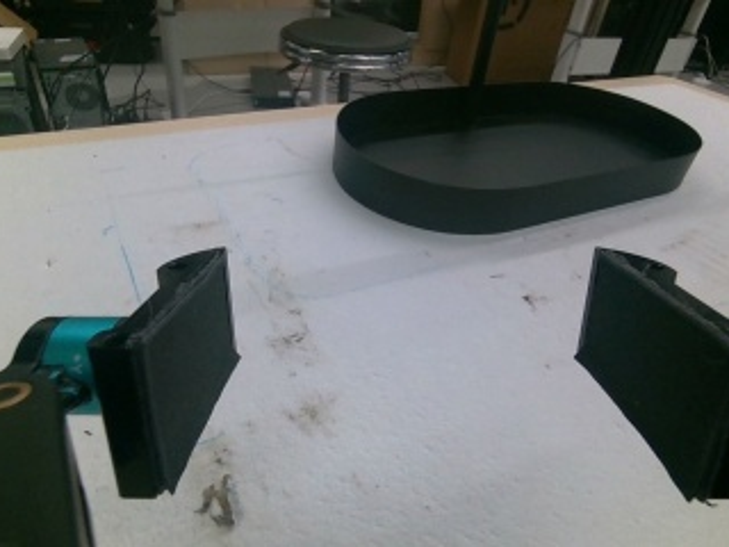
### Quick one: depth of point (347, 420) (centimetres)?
roughly 18.3 cm

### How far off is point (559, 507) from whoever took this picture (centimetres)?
roughly 16.4 cm

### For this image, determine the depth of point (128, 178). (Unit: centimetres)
roughly 30.4 cm

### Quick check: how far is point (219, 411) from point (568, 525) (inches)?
roughly 4.9 in

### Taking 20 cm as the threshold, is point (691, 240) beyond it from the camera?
yep

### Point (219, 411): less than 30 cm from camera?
yep

